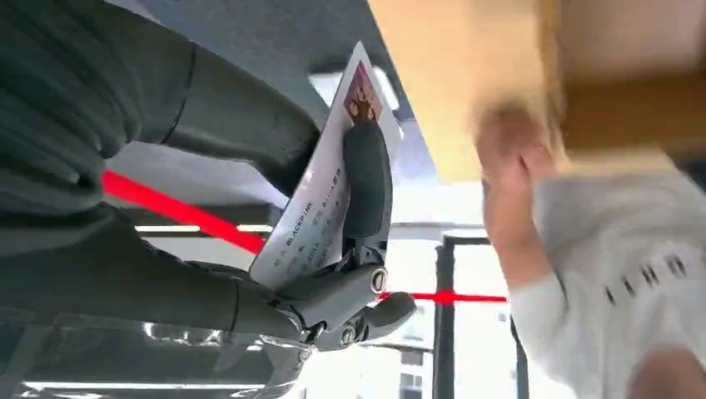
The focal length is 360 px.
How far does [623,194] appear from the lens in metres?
0.742

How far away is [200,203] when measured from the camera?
11.469 ft

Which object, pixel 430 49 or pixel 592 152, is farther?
pixel 430 49

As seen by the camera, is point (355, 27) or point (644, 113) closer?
point (644, 113)

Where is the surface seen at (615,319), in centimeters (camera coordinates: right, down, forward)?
(51.8, 23.3, 70.5)

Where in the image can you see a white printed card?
(320,194)

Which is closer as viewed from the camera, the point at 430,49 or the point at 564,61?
the point at 564,61

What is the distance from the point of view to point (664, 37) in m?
0.218

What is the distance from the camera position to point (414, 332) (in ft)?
10.606

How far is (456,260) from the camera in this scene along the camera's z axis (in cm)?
344.3

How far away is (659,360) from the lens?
25.57 inches

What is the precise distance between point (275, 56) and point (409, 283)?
8.624 feet

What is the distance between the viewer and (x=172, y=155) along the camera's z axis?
8.150ft

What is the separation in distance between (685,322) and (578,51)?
689mm

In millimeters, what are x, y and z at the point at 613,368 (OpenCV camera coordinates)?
(507, 326, 696)

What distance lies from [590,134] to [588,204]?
653mm

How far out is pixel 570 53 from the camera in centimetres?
23.6

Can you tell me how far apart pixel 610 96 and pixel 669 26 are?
0.046 metres
